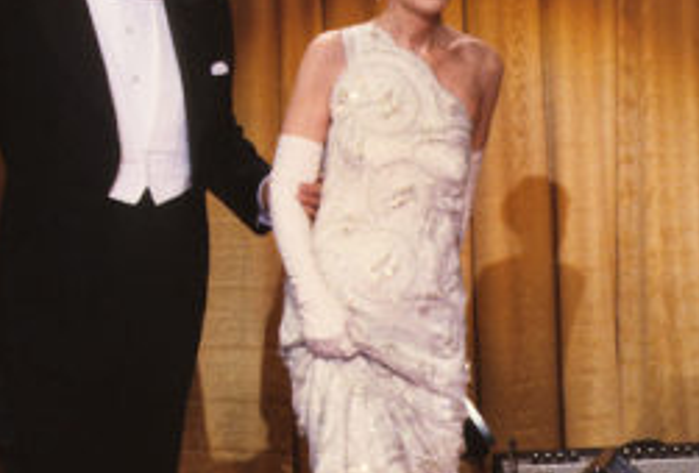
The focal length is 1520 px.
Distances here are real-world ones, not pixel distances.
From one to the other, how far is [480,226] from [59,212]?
12.1 ft

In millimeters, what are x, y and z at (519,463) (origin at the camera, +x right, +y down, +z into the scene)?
(471, 631, 4232)

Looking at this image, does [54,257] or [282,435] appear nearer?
[54,257]

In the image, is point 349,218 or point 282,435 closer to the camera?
point 349,218

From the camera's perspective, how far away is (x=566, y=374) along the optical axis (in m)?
6.24

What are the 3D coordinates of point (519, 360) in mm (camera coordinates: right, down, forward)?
(692, 507, 6228)

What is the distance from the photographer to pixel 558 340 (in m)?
6.29

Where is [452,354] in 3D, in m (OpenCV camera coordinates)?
(0.20, 0.23, 2.94)

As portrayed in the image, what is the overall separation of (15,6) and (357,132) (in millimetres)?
682

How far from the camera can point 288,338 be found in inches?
115

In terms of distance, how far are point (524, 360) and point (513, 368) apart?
0.06m

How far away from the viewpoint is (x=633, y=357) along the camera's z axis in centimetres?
626

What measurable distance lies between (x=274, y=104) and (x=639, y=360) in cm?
183

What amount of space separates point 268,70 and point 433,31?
3313mm

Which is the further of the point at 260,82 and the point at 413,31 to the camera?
the point at 260,82

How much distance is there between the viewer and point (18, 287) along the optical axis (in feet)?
9.11

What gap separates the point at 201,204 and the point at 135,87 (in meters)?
0.27

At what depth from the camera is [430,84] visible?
2928mm

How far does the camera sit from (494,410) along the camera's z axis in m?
6.22

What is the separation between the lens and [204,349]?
615 cm

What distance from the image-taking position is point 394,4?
2.97 metres
